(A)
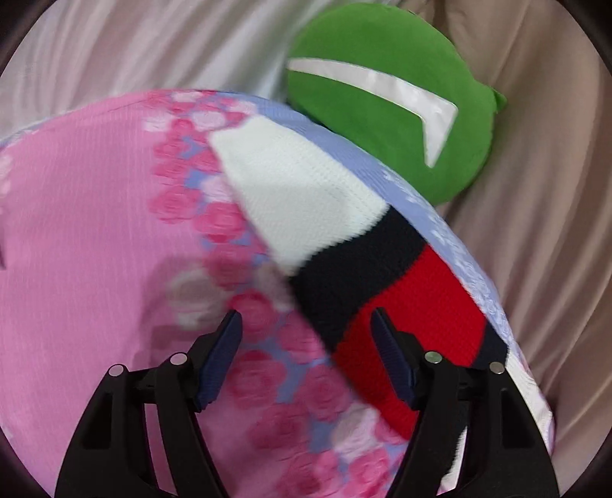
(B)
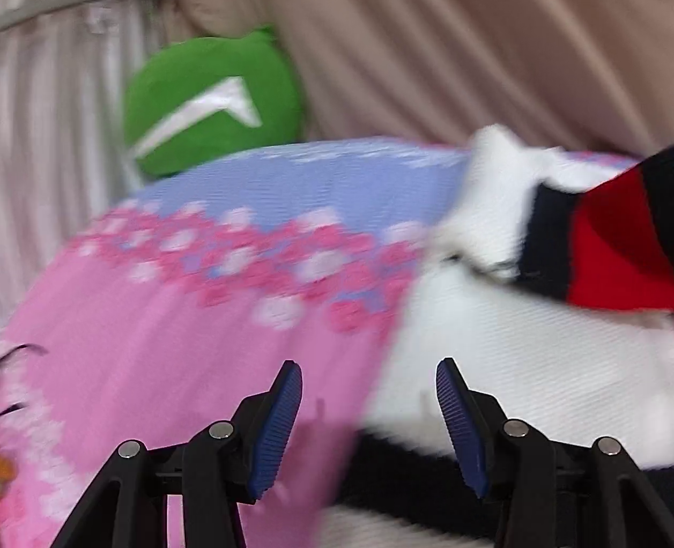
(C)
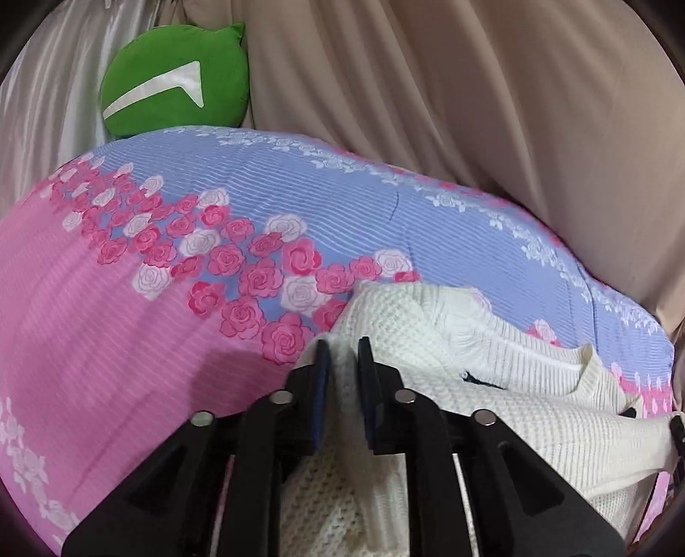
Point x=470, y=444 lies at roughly 6.2 centimeters from the camera.
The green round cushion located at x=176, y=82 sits 30.5 centimeters from the camera.
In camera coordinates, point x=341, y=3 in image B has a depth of 36.8 centimeters.
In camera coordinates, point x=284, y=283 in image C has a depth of 18.7 centimeters.
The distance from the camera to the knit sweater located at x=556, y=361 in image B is 16.0 centimeters.
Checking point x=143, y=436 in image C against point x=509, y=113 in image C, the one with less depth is point x=143, y=436 in image C.
